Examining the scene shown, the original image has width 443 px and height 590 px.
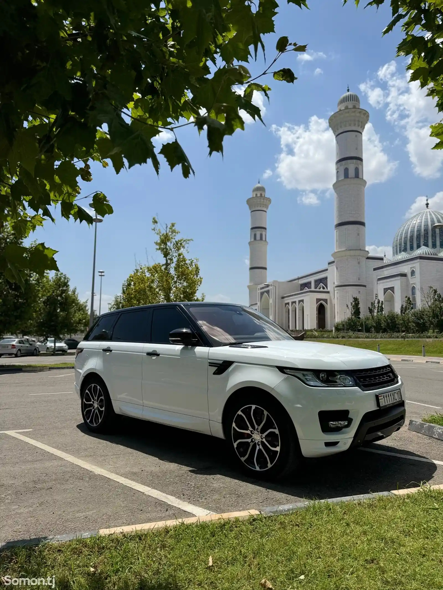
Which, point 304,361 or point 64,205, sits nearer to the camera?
point 64,205

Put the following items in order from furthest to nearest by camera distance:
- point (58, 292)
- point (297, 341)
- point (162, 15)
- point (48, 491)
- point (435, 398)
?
1. point (58, 292)
2. point (435, 398)
3. point (297, 341)
4. point (48, 491)
5. point (162, 15)

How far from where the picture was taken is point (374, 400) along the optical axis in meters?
4.09

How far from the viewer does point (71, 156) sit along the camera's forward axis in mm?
2354

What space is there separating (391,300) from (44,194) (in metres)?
72.6

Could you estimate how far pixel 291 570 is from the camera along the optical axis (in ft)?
8.11

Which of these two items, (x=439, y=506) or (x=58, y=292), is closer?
(x=439, y=506)

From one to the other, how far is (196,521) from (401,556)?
4.37 ft

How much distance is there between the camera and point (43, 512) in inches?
137

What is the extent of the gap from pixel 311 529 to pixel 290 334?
3.15 m

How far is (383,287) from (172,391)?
2764 inches

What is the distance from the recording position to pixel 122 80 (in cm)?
223

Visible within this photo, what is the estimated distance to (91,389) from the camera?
640cm

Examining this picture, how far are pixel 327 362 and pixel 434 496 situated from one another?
133 cm

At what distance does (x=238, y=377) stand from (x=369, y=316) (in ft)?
207

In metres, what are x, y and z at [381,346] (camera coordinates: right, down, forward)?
(14.16, 4.58, 38.81)

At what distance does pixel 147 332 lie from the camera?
5828mm

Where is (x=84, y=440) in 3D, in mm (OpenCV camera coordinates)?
(-1824, 1940, 5848)

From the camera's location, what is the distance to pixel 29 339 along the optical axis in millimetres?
37562

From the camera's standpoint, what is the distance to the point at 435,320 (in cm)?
4428

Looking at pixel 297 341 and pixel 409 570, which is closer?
pixel 409 570

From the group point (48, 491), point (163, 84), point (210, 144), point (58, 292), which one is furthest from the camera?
point (58, 292)

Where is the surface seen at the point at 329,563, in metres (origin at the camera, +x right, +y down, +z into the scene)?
(0.62, 1.54, 2.52)
